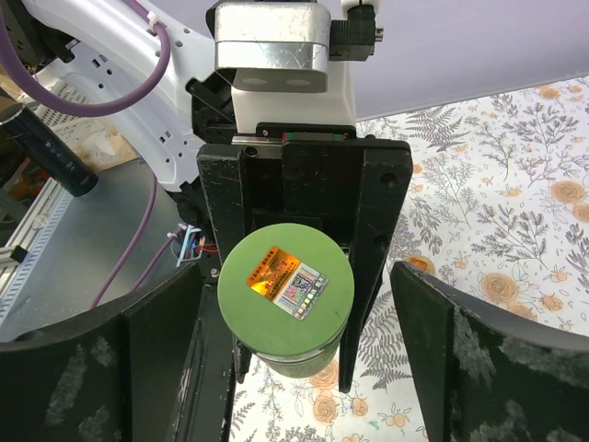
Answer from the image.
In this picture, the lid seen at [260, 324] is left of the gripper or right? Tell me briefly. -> Left, no doubt.
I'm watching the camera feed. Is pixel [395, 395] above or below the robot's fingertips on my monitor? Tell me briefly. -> Pixel [395, 395] appears below the robot's fingertips in the shot.
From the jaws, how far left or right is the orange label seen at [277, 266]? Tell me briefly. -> For the orange label seen at [277, 266]: 0.006 m to the left.
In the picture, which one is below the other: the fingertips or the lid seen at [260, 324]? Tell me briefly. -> The lid seen at [260, 324] appears below the fingertips in the picture.
